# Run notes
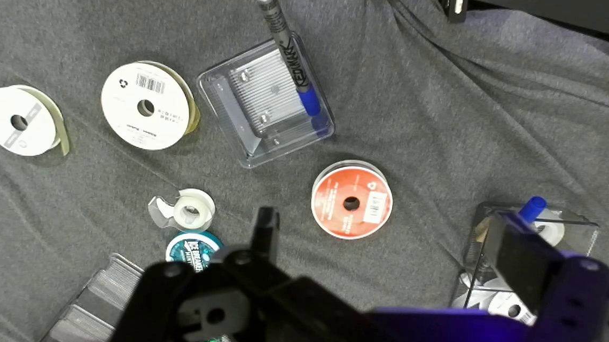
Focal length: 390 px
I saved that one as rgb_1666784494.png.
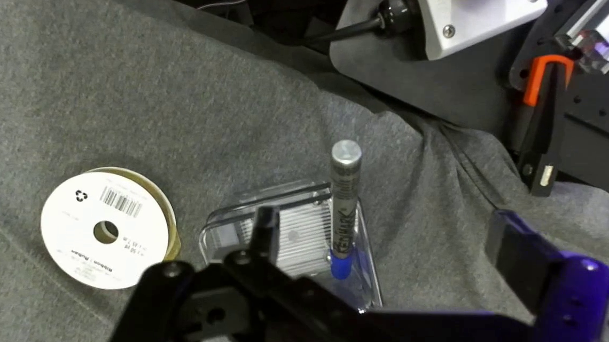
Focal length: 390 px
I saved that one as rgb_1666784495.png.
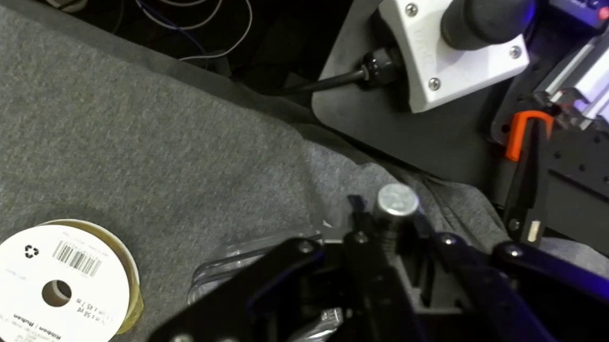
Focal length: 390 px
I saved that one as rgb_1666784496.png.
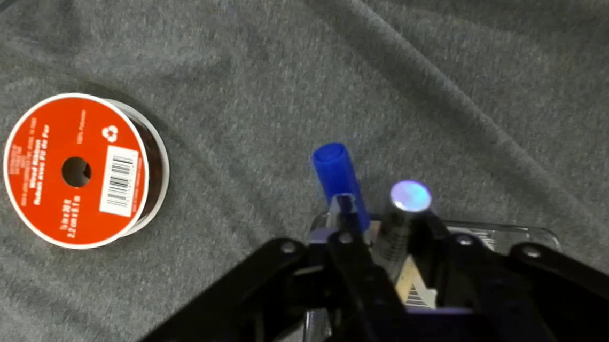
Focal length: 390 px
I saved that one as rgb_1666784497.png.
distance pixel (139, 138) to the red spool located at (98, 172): 3.7 cm
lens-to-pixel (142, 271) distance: 29.2 cm
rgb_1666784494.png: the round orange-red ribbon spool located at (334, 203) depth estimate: 49.6 cm
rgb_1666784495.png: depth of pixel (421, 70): 31.6 cm
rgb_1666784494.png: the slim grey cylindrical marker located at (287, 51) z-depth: 33.7 cm
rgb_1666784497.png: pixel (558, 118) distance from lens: 25.3 cm
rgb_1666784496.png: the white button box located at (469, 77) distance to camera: 25.0 cm
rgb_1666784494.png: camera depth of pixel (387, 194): 48.8 cm
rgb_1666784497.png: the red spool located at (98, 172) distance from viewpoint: 26.2 cm
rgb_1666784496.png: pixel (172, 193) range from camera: 30.3 cm
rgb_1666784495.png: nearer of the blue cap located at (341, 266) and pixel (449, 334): pixel (449, 334)
